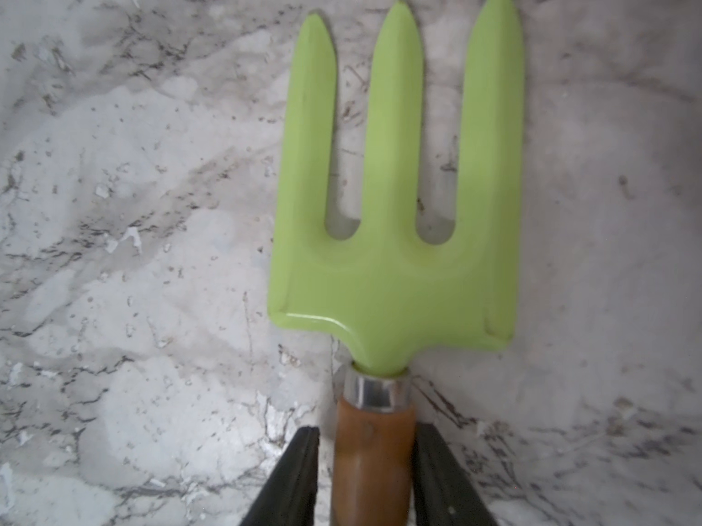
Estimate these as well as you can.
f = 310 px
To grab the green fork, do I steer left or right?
Right

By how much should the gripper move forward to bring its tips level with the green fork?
11 mm

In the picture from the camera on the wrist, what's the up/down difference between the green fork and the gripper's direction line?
Up: 45 mm

